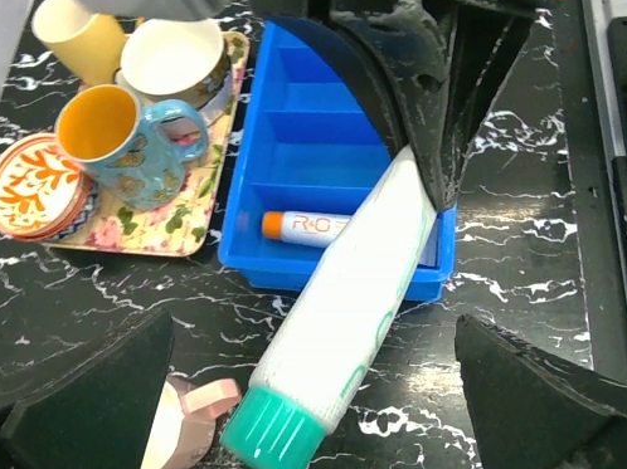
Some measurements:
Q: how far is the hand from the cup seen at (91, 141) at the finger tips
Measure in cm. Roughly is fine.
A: roughly 45 cm
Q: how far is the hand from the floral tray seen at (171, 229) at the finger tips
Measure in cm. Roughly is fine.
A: roughly 42 cm
